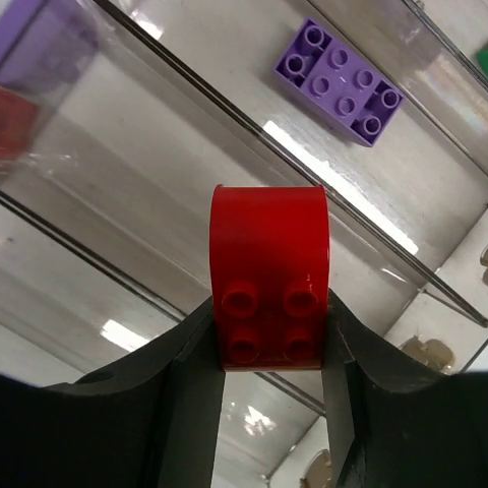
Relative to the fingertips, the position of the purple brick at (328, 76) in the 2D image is higher.
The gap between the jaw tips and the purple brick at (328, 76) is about 4.6 inches.
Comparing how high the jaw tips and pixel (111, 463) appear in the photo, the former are higher.
